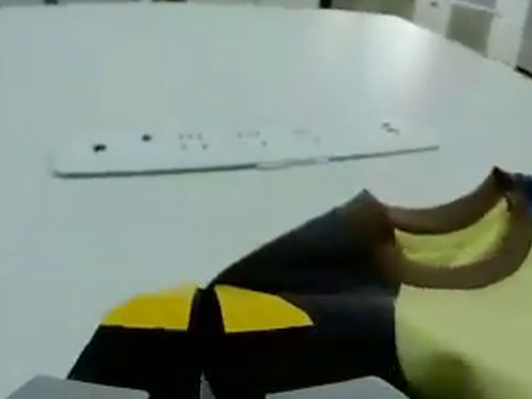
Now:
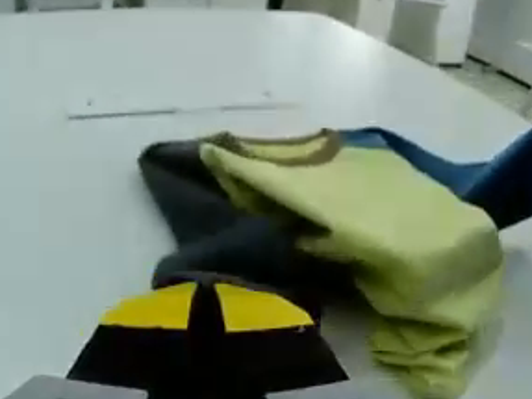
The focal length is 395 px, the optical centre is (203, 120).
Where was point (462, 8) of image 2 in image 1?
[514, 17]
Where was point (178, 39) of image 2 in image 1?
[237, 40]
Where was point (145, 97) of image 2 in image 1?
[194, 132]
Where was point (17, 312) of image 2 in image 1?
out of view
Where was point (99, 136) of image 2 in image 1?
[106, 217]
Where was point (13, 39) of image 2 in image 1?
[14, 36]
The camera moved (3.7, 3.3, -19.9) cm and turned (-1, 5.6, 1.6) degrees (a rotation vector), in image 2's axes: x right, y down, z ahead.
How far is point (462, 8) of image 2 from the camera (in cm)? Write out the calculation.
In image 1: (514, 17)
Lens distortion: too large to triangulate
Depth ≈ 365.3 cm
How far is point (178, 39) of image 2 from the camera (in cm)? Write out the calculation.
In image 1: (237, 40)
Lens distortion: small
Without the rotation = (237, 40) rotated by (1, -5.6, -1.6) degrees = (196, 33)
Shift in x = 196 − 178 = 18 px
Pixels from centre = 196 − 203 = -7 px
Depth = (focal length × move right − pixels from centre × move ahead) / shift = (395 × 3.7 − (-7) × (-19.9)) / 18 = (1461.5 − 139.3) / 18 = 1322.2 / 18 = 73.5 cm
